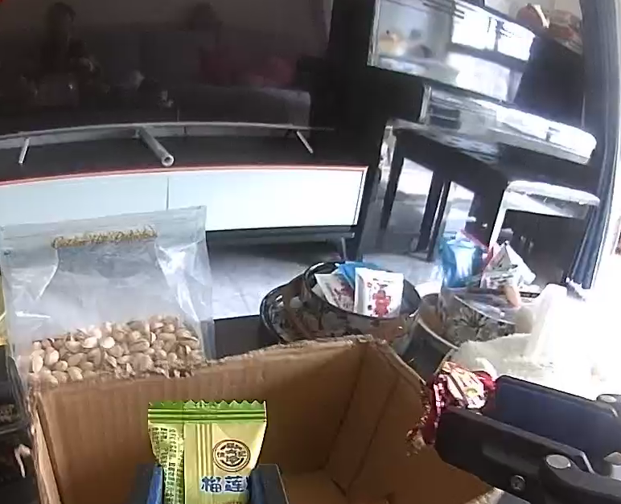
For this image, determine the depth of the spot at (498, 195). (Unit: m) Number only. -> 1.73
Is the spot at (290, 394) farther from the camera than the spot at (331, 230), or is it the other way around? -> spot at (331, 230)
Which is farther out, the spot at (494, 54) or the spot at (111, 45)? -> spot at (494, 54)
How distant is the spot at (193, 74) from the spot at (494, 54), in m? Number only. -> 1.25
Can you tell me which is farther away, the spot at (586, 310) or the spot at (193, 74)? -> spot at (586, 310)
